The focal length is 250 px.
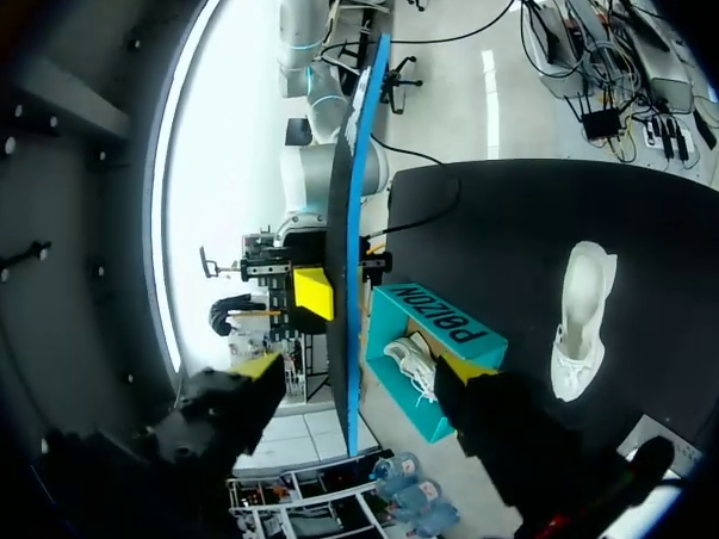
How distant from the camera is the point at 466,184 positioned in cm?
60.6

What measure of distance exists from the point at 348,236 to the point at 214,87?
3.432 m

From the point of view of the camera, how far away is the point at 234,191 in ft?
8.544

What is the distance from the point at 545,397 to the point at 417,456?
7.184 feet

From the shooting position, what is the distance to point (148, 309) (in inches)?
85.67

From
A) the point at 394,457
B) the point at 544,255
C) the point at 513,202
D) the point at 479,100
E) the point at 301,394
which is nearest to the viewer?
the point at 544,255

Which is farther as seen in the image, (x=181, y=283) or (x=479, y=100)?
(x=181, y=283)

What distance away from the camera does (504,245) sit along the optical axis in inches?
19.91

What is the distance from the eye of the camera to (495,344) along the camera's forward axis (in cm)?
48.1

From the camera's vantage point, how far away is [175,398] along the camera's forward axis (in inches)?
93.93

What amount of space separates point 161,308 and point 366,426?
3027 millimetres

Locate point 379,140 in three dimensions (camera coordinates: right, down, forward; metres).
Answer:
(0.231, -1.453, 2.557)

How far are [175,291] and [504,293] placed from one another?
3418 millimetres

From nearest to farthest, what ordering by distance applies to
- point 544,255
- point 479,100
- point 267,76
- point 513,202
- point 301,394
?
1. point 544,255
2. point 513,202
3. point 479,100
4. point 267,76
5. point 301,394

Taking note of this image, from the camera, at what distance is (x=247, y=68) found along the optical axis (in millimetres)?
2126

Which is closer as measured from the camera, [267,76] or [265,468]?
[265,468]

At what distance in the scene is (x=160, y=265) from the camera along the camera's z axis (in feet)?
7.518

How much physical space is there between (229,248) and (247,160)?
108.4cm

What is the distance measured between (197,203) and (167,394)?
2524mm

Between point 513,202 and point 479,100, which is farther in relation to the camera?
point 479,100

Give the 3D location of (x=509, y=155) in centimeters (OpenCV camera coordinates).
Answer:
(86.8, -65.5, 115.2)

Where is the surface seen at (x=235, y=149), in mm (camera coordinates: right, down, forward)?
(-1455, -1414, 2459)

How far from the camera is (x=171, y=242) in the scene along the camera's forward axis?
8.025 ft
